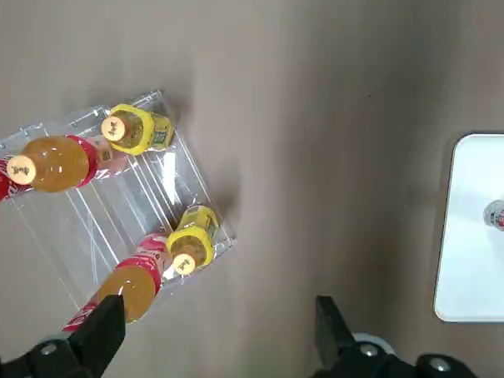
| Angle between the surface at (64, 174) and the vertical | 22° |
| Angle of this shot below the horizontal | 81° |
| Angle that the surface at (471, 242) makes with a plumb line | 89° |
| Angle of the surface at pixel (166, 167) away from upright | 90° |
